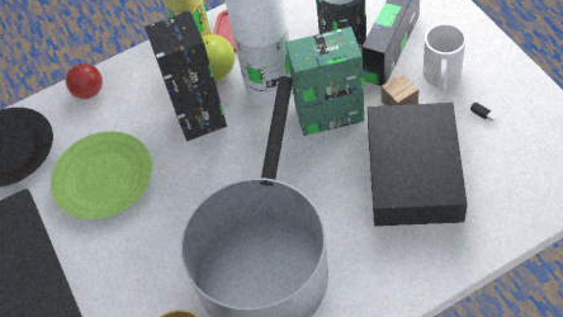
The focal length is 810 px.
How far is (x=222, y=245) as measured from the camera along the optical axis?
4.076 feet

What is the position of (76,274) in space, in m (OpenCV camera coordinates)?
(-0.311, 0.176, 1.246)

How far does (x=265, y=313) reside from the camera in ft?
3.535

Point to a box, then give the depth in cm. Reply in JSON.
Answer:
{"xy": [391, 31], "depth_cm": 132.7}

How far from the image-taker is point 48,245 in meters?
1.265

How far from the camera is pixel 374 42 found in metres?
1.317

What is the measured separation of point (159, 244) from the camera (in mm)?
1260

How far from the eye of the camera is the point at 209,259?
1.232 meters

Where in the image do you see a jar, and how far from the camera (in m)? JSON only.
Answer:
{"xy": [341, 1], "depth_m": 1.312}

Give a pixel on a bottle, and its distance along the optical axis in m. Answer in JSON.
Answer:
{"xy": [258, 25], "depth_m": 1.212}

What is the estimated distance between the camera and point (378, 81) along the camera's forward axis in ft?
4.500

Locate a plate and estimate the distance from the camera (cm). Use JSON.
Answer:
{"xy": [100, 175], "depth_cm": 133.5}

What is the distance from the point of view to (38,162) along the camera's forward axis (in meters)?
1.350
